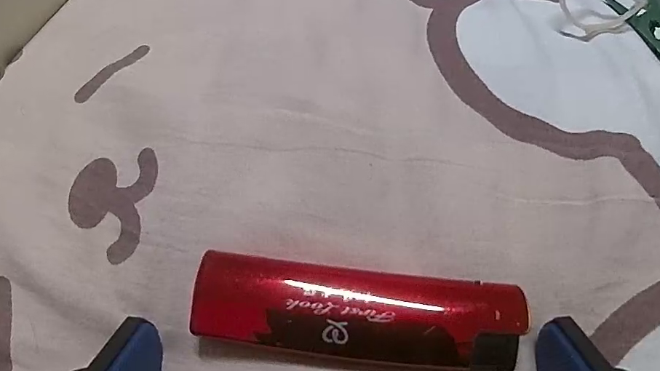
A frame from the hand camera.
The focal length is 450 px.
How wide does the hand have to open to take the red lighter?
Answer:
2.0cm
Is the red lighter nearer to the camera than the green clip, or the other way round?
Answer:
the red lighter
